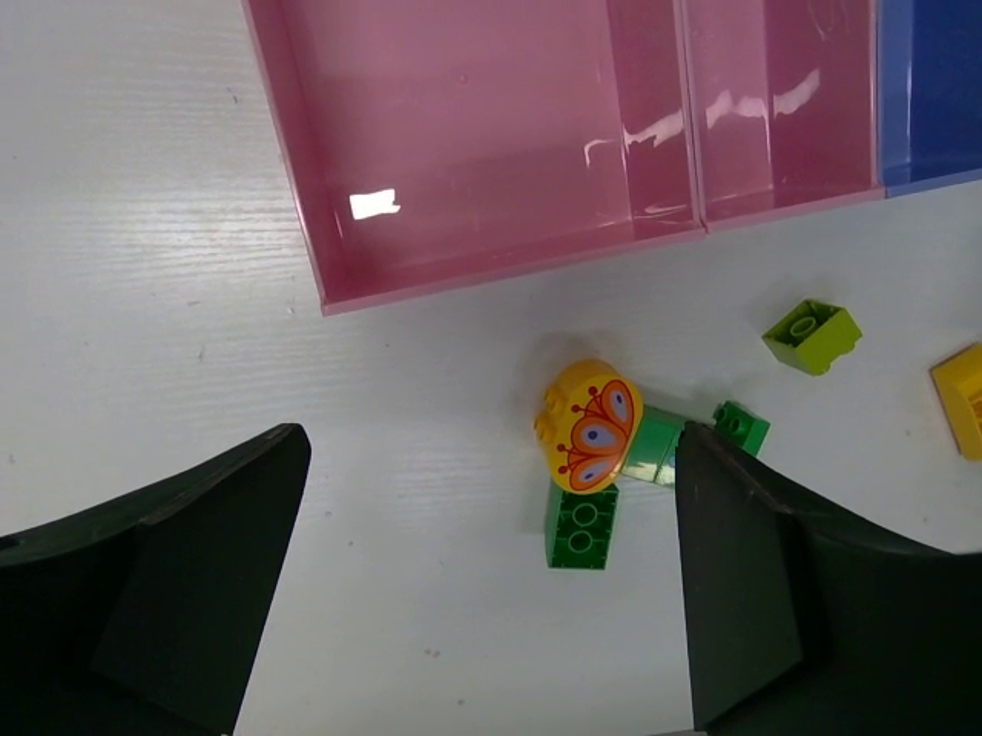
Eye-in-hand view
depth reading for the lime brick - 11.6 inches
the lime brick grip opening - 1.5 inches
